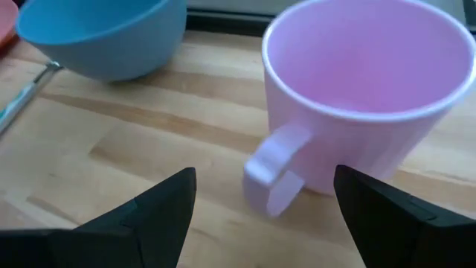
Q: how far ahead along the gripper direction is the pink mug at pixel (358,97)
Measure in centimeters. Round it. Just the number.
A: 8
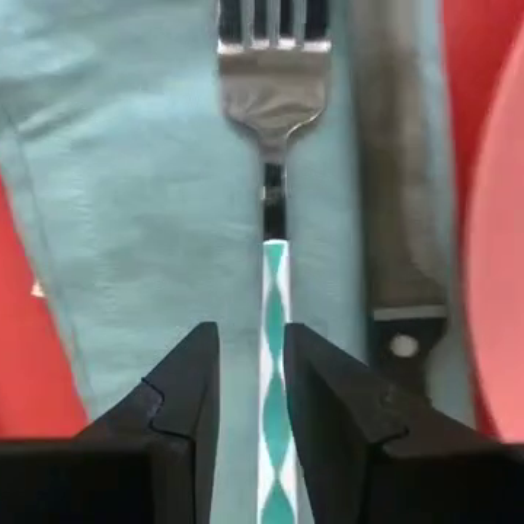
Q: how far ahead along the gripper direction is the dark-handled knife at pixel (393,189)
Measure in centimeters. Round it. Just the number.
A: 3
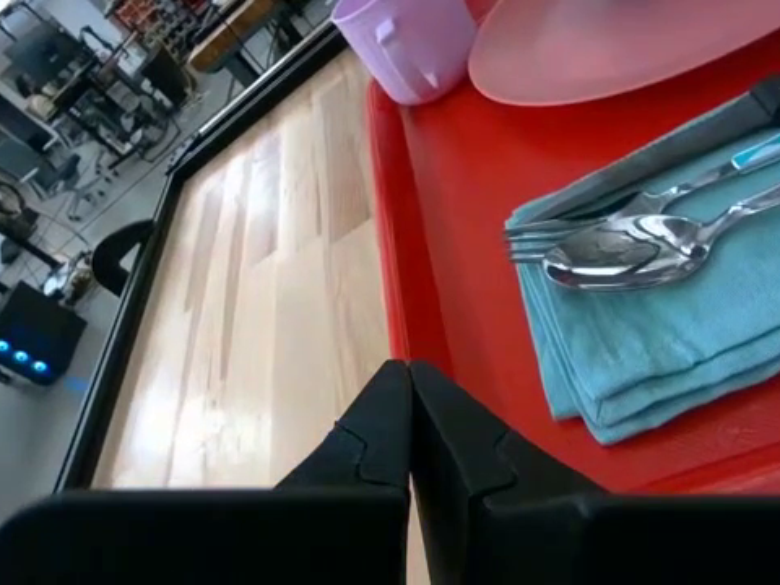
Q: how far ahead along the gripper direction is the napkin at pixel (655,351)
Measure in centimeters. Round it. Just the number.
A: 6
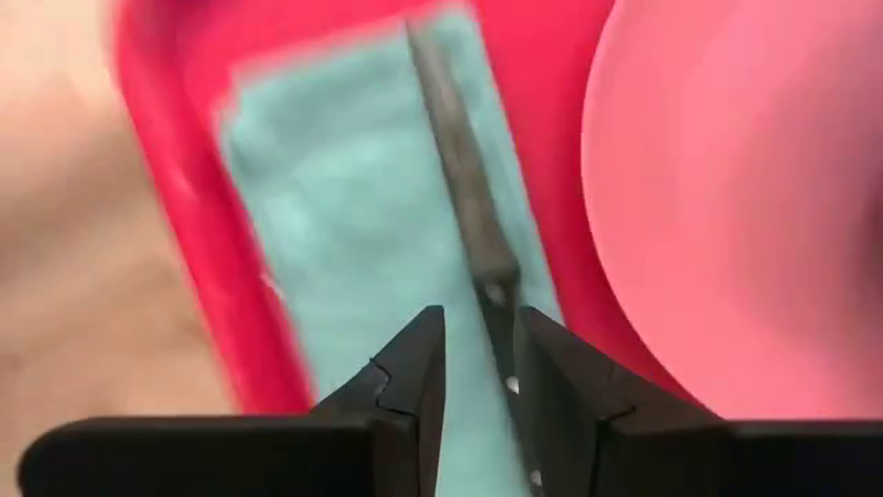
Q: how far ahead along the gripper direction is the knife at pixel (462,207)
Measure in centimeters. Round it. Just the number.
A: 9
